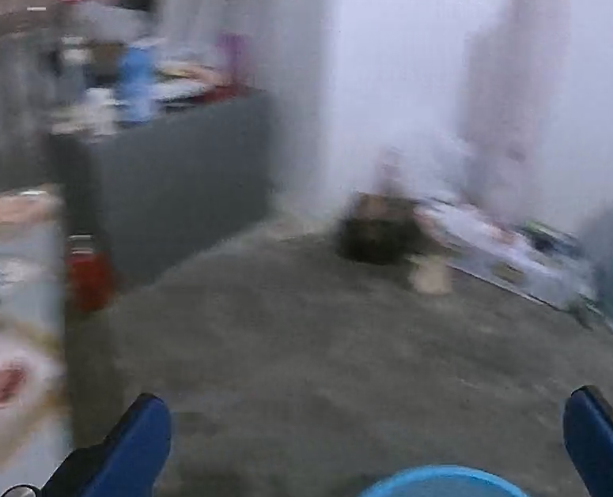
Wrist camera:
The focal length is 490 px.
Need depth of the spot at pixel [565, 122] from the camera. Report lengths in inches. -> 47 inches
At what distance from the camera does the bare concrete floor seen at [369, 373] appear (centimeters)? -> 96 centimeters
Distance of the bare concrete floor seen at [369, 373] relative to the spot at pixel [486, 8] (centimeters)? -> 115 centimeters
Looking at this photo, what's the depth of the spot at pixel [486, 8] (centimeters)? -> 132 centimeters
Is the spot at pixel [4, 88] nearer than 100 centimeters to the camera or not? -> No
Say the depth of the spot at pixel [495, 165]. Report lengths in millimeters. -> 1316 millimeters
